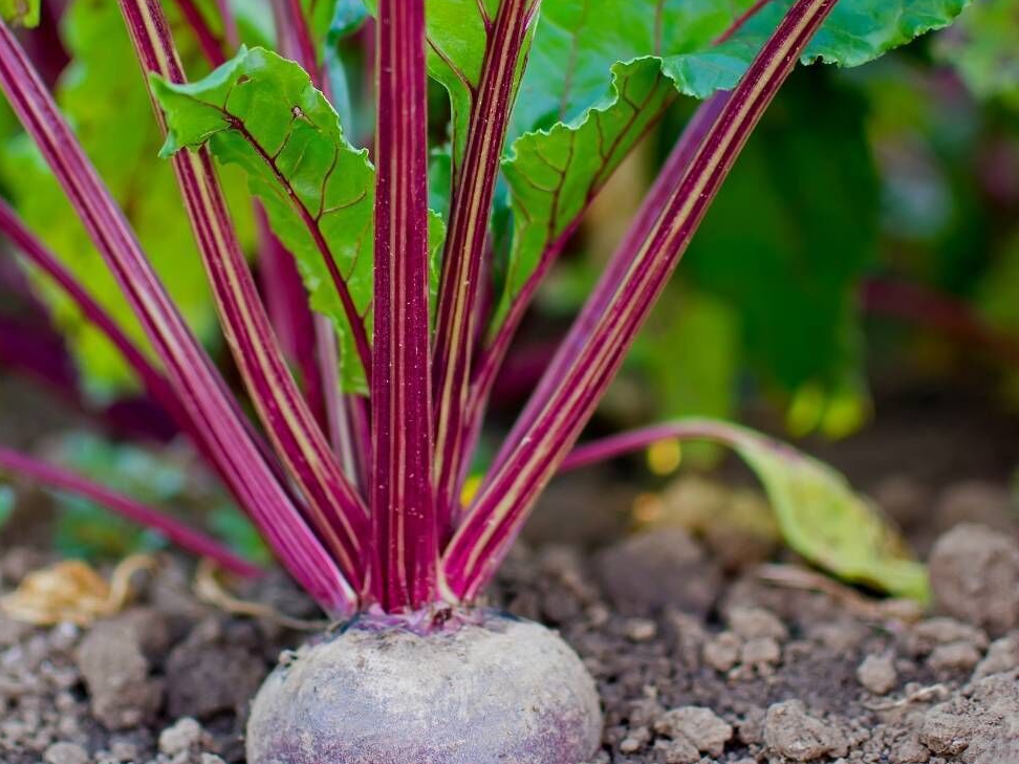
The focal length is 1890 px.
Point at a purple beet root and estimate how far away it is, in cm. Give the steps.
Location: (426, 710)
Opposite edges: (250, 722), (597, 697)
Size in pixels = √((597 − 250)² + (722 − 697)²) = 348 px
Real size ≈ 6.8 cm
Distance from the camera = focal length × real size / size in pixels = 1890 × 6.8 / 348 = 36.9 cm
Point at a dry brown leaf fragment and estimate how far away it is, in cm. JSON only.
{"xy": [73, 592], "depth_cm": 44.8}
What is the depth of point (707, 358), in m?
0.579
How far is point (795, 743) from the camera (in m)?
0.370
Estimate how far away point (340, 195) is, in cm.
36.8
